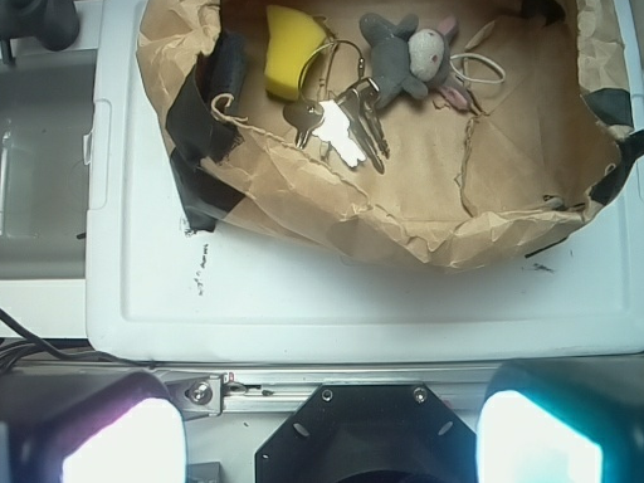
What depth would a depth sensor at the camera report for the keys in centimetres? About 29.5 centimetres
What's the range from the camera to the surface at x=512, y=57 in centimetres? About 30.2 centimetres
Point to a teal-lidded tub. This image doesn't seem to have a teal-lidded tub in it.
Find a grey tub and give the pixel. x=18, y=184
